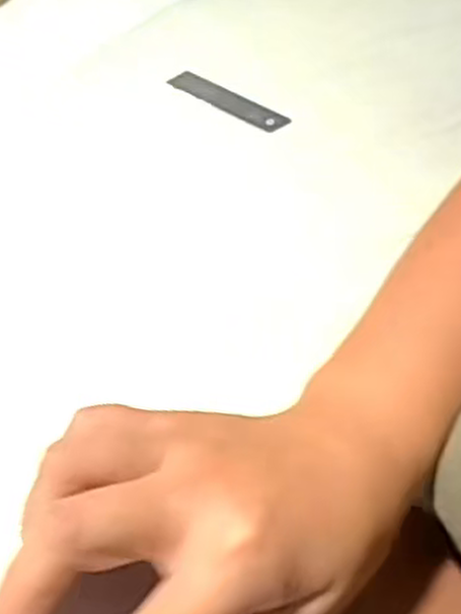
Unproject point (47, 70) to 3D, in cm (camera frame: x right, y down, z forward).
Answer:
(-13.7, -17.7, 57.1)

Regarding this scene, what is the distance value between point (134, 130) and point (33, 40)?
10.8 cm

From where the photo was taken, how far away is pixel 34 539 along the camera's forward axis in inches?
8.43

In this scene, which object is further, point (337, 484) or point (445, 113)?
point (445, 113)

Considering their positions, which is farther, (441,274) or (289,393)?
(289,393)

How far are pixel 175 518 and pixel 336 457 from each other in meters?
0.06

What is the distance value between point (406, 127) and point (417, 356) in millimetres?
323

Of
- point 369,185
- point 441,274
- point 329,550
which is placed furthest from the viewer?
point 369,185

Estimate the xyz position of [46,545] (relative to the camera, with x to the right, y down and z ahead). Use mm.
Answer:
(-50, 64, 213)

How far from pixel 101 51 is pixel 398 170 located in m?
0.23

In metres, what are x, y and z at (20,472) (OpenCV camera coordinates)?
(-0.154, 0.121, 0.573)

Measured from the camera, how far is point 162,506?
225 millimetres

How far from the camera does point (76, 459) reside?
231 millimetres

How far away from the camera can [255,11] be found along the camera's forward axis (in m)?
0.59

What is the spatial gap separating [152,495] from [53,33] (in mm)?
450

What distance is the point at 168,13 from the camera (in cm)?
58.7

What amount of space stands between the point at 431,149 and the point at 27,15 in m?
0.32

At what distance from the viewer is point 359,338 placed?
29.8 cm

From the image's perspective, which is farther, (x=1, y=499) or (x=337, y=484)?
(x=1, y=499)

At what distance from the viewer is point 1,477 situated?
1.870 ft

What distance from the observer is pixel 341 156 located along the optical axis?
56.0 cm

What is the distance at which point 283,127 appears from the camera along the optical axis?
560 mm

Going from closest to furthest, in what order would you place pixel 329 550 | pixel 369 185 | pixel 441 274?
pixel 329 550
pixel 441 274
pixel 369 185
